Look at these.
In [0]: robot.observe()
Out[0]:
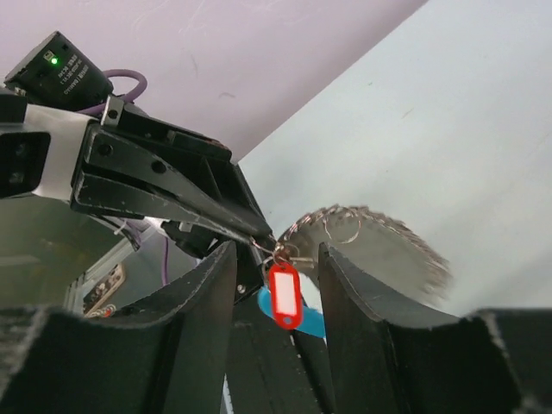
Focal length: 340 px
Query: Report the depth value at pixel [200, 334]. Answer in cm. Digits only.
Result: 8.0
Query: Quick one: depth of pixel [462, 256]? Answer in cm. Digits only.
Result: 39.1
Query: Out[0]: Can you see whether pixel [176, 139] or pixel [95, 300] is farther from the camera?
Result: pixel [95, 300]
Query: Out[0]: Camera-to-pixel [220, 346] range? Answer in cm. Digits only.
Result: 10.3
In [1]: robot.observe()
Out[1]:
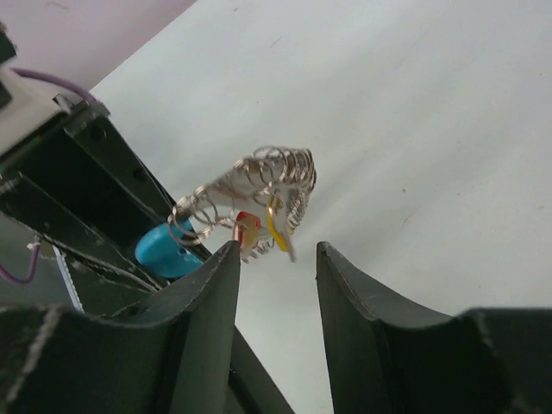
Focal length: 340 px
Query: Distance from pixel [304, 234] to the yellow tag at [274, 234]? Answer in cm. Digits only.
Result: 21.1
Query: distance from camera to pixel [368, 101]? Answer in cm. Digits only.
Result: 45.4
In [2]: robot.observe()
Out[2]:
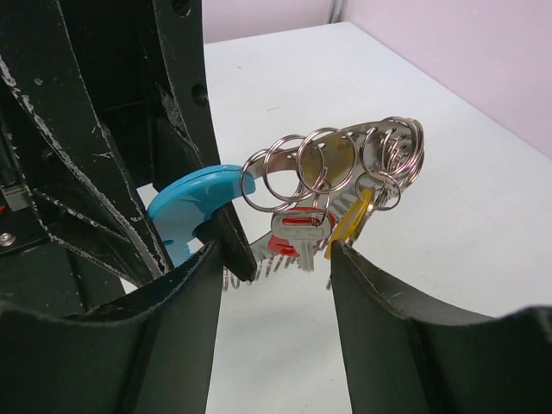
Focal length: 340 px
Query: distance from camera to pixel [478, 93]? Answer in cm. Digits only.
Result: 66.3
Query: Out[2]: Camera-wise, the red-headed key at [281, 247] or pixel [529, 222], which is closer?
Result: red-headed key at [281, 247]
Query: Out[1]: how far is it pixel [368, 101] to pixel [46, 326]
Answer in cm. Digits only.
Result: 47.1
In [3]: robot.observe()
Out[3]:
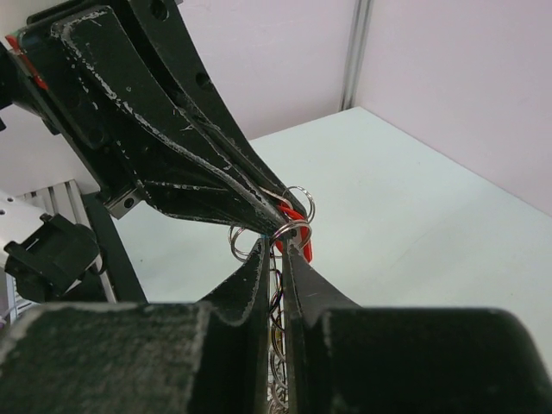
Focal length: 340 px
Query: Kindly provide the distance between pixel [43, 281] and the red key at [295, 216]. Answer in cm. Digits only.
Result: 34.4
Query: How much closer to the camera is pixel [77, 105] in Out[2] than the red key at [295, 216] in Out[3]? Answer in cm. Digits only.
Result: 5.0
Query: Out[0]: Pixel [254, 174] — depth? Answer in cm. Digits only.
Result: 73.2
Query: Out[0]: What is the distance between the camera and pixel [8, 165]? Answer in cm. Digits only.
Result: 18.8
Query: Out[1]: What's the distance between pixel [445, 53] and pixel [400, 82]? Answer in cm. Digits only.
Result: 7.3
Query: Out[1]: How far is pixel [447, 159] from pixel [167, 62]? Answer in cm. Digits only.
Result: 51.0
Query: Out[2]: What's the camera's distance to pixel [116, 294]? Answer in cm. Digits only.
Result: 34.4
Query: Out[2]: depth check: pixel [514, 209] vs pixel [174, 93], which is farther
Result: pixel [514, 209]
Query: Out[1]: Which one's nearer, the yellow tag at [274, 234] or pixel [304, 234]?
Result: yellow tag at [274, 234]
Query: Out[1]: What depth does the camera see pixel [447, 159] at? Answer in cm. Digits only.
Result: 38.8
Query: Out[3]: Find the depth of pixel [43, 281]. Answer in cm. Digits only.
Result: 36.5
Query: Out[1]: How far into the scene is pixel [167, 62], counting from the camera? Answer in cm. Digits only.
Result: 62.0
